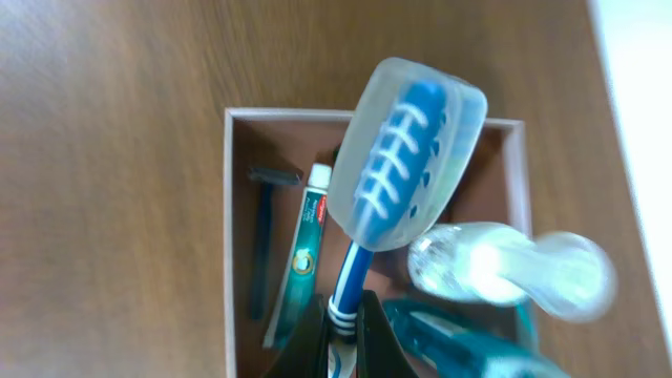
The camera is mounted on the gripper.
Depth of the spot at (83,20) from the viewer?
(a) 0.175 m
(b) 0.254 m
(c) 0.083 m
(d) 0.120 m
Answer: (b)
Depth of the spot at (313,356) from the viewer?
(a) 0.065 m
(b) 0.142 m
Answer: (a)
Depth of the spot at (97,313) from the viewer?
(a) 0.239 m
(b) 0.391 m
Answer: (a)
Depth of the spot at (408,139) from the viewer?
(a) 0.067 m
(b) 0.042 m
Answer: (a)
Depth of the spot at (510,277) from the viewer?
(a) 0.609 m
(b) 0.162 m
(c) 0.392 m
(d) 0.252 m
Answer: (b)
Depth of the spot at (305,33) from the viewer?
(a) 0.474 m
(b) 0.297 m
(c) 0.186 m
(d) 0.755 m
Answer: (b)
